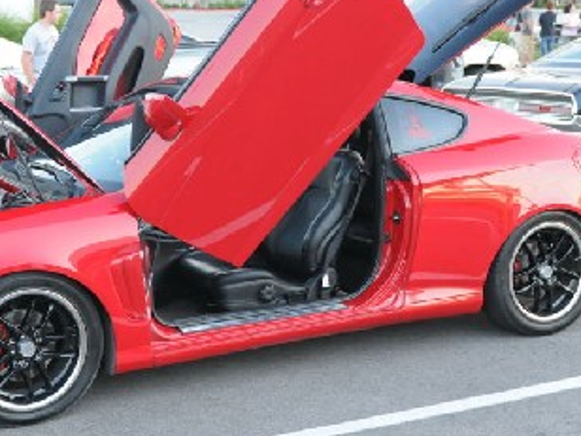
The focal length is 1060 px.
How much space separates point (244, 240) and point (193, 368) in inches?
32.3

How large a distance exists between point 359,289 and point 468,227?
24.5 inches

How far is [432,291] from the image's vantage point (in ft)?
17.1

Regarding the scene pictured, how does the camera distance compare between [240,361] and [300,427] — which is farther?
[240,361]

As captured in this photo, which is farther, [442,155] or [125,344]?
[442,155]

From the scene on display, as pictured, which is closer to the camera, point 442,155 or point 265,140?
point 265,140

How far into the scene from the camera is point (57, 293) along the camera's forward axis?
167 inches

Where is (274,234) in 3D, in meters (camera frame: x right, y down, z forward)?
(-0.08, 0.08, 5.16)

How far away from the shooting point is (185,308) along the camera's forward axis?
4.86 meters

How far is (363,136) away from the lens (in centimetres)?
524

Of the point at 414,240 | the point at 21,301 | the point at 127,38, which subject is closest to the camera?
the point at 21,301

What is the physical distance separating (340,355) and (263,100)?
4.90ft

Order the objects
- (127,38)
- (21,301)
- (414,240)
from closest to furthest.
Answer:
(21,301) → (414,240) → (127,38)

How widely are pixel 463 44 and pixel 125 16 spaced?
83.1 inches

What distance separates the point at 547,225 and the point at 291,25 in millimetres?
1932

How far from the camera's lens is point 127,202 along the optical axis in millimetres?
4420

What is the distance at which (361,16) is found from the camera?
442cm

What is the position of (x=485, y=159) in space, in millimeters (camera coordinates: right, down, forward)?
(965, -291, 5333)

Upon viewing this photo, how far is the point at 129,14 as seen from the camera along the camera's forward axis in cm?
656

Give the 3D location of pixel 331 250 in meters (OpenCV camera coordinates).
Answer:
(0.19, 0.15, 5.07)

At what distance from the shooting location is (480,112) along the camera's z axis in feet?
18.2

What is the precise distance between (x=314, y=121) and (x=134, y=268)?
0.98 m

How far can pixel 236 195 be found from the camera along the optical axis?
14.6 feet
